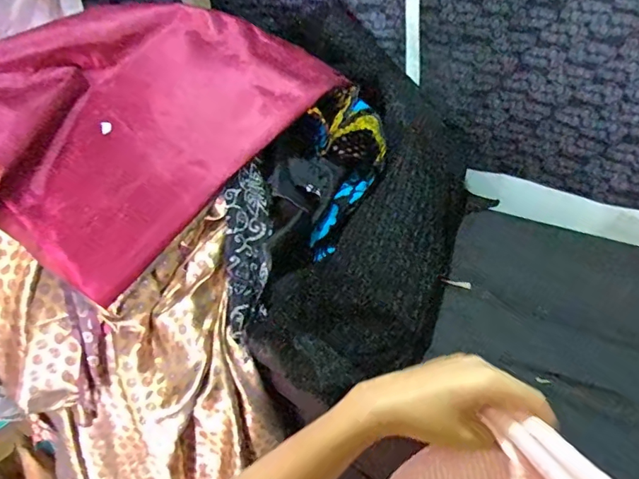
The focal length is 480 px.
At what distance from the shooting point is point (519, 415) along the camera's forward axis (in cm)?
34.0

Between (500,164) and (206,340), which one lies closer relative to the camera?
(206,340)

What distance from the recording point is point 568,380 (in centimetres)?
60.2

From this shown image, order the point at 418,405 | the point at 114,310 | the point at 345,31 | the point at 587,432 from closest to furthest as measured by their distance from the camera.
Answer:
1. the point at 418,405
2. the point at 587,432
3. the point at 114,310
4. the point at 345,31

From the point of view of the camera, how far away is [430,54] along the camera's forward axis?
3.252 feet

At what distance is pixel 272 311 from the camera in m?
0.69

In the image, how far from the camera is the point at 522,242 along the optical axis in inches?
32.72

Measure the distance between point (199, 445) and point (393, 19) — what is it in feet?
2.84

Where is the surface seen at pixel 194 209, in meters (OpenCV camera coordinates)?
(-0.176, -0.042, 0.689)

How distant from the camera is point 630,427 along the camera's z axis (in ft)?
1.85

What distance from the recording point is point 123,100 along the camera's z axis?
29.55 inches

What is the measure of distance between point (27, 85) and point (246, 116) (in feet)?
1.00

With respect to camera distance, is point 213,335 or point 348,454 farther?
point 213,335

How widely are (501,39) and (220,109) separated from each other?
1.799 feet

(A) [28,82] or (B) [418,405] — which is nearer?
(B) [418,405]

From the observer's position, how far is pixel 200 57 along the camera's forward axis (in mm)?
864

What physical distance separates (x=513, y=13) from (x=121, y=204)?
0.74 m

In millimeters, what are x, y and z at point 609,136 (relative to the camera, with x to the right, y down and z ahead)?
(528, -186, 874)

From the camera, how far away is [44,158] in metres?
0.73

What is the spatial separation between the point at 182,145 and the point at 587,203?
777 millimetres

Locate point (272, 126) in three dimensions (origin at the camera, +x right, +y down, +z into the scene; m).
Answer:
(-0.072, -0.174, 0.747)

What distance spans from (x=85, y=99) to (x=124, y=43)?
0.12m

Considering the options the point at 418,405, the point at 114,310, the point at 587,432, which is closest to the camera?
the point at 418,405
